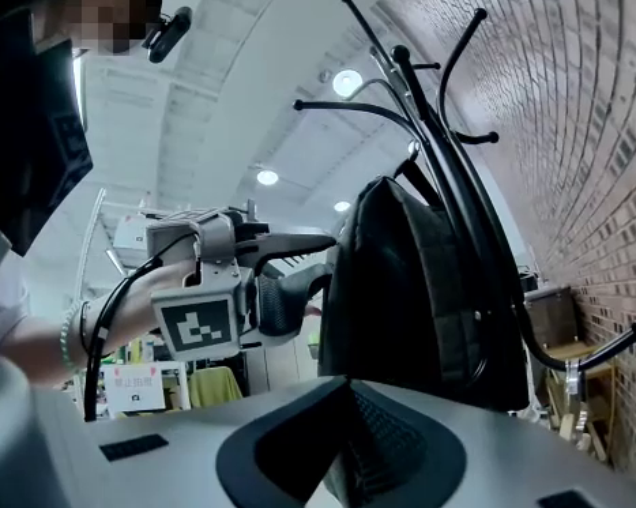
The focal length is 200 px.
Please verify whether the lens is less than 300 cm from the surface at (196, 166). Yes
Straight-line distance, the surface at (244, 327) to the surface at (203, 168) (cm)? 195
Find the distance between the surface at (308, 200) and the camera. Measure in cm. 648
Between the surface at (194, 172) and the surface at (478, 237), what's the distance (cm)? 218
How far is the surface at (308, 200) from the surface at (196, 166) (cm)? 495
